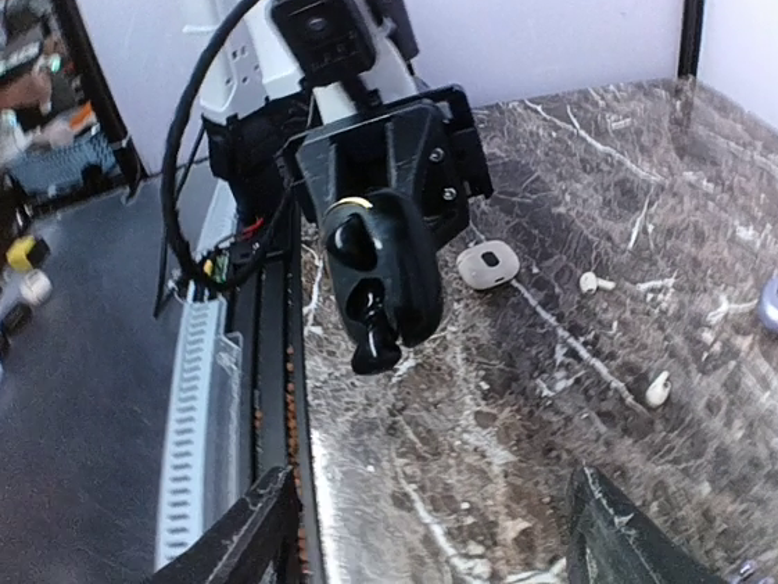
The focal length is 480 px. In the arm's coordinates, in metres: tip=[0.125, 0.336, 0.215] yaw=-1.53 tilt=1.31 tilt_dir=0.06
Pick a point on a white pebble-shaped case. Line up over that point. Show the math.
White pebble-shaped case: pixel (487, 264)
Where the gripper would land: below the picture
Offset right in the picture ≈ 0.034 m
Offset up in the picture ≈ 0.270 m
Picture right, in the arm's axes = (cos(yaw), sin(yaw)) = (cos(-1.53), sin(-1.53)) = (0.041, -0.999)
Picture up, in the arm's axes = (-sin(yaw), cos(yaw)) = (0.999, 0.041)
Move = offset right × picture right + offset up × picture up = 0.034 × (0.041, -0.999) + 0.270 × (0.999, 0.041) = (0.271, -0.023) m
Goal = tip + move = (0.125, 0.336) + (0.271, -0.023) = (0.396, 0.313) m
Length of the move = √(0.271² + (-0.023)²) = 0.272 m
Lined up before the move (within 0.02 m)? 0.272 ≥ 0.02, so no
